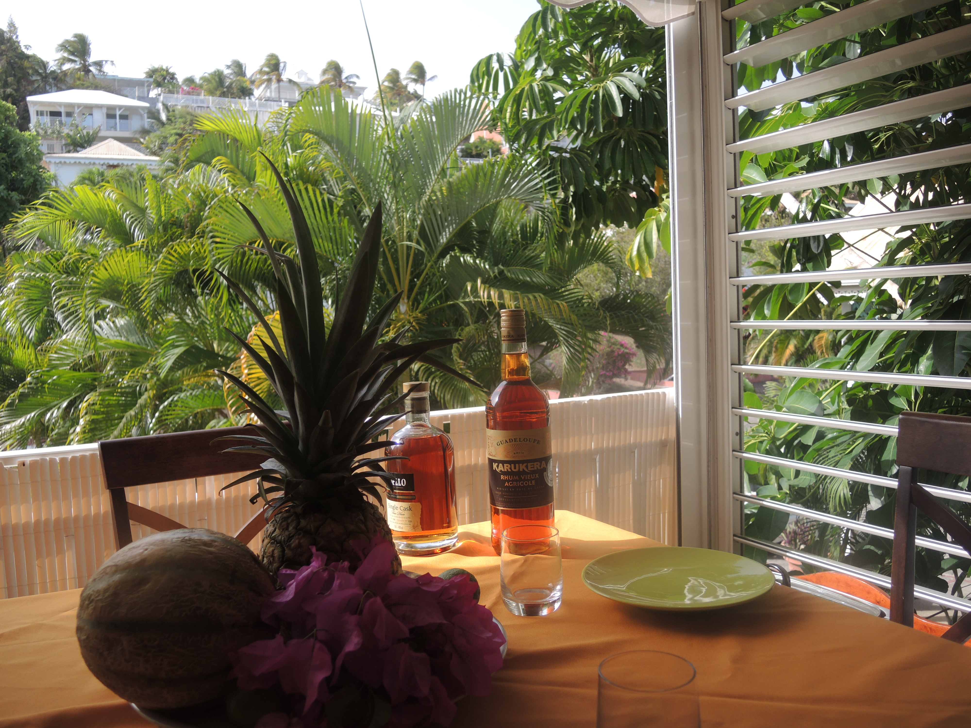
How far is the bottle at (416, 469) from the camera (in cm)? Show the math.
Opposite edges: (414, 382), (424, 555)
Physical size ≈ 23.1 cm
Size in pixels = √((424 - 414)² + (555 - 382)²) = 173 px
Focal length ≈ 780 px
Distance = focal length × physical size / size in pixels = 780 × 23.1 / 173 = 104.2 cm
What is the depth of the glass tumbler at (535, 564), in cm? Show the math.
Opposite edges: (531, 524), (531, 616)
Physical size ≈ 9.5 cm
Size in pixels = 616 - 524 = 92 px
Distance = focal length × physical size / size in pixels = 780 × 9.5 / 92 = 80.5 cm
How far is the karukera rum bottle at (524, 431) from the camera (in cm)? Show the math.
Opposite edges: (511, 309), (522, 524)
Physical size ≈ 28.0 cm
Size in pixels = √((522 - 511)² + (524 - 309)²) = 215 px
Distance = focal length × physical size / size in pixels = 780 × 28.0 / 215 = 101.6 cm
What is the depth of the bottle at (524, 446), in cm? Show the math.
Opposite edges: (513, 309), (521, 524)
Physical size ≈ 28.0 cm
Size in pixels = √((521 - 513)² + (524 - 309)²) = 215 px
Distance = focal length × physical size / size in pixels = 780 × 28.0 / 215 = 101.6 cm
